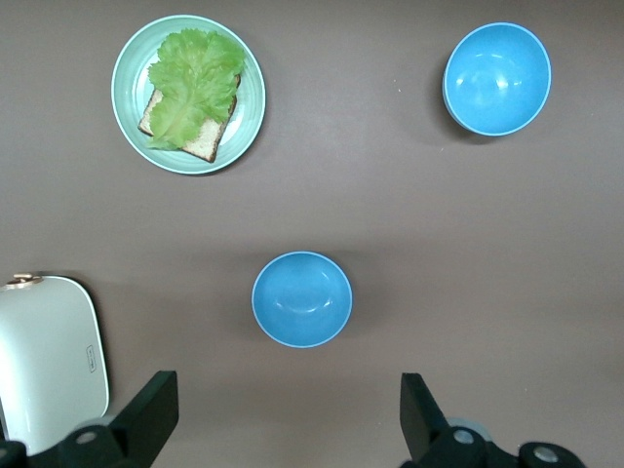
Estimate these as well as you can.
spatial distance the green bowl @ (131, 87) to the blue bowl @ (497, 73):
49.2 cm.
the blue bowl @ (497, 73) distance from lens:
50.5 cm.
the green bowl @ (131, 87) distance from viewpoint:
50.0 cm.
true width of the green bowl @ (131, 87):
20.1 cm.
